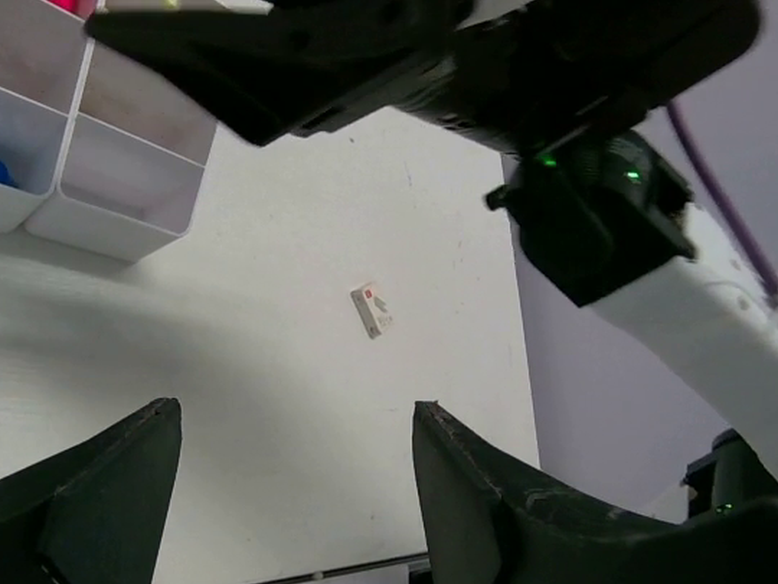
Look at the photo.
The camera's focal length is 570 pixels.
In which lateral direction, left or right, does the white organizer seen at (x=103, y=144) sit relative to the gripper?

left

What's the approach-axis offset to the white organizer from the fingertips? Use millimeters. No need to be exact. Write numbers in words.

two hundred fifty-six millimetres

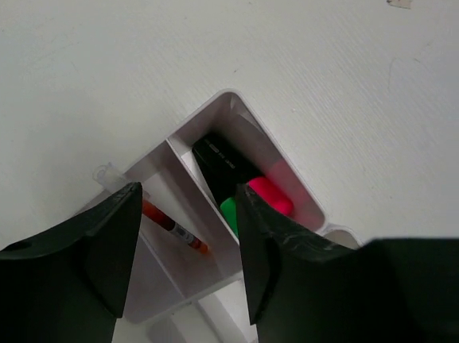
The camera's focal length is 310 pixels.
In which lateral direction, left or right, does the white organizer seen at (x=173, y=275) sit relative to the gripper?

left

